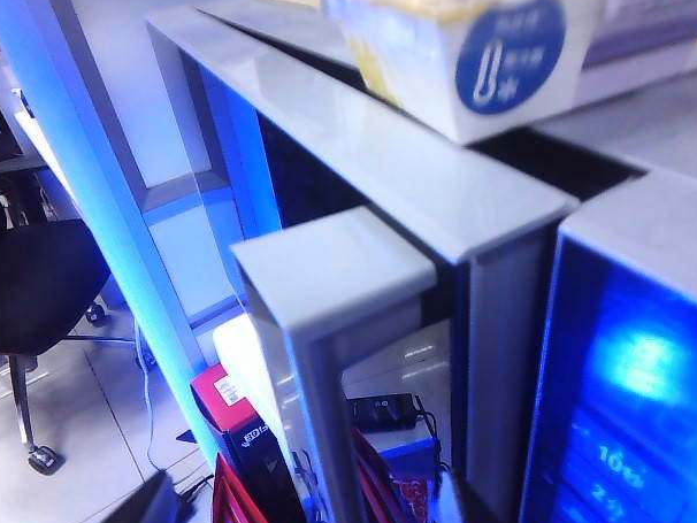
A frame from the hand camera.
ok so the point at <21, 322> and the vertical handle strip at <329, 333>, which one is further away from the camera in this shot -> I think the point at <21, 322>.
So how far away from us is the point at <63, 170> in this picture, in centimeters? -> 51.2 cm or so.
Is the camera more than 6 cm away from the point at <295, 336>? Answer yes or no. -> yes
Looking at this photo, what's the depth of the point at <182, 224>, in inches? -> It's roughly 22.8 in from the lens.
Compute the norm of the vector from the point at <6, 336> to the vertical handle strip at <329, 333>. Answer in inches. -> Estimated: 48.4 in.
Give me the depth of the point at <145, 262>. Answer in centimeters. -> Around 56.4 cm.
